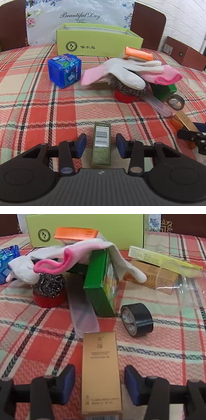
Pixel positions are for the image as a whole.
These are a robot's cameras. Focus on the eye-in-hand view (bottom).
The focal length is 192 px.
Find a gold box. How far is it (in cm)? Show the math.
Position in the image: (100, 376)
Edge pixels: (81, 375), (119, 375)
Size in the image = 119 - 81 = 38 px
True size ≈ 2.7 cm
Distance = focal length × true size / size in the image = 192 × 2.7 / 38 = 13.6 cm
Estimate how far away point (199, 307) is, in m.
0.233
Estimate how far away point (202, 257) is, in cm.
36.2
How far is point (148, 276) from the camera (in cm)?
27.2
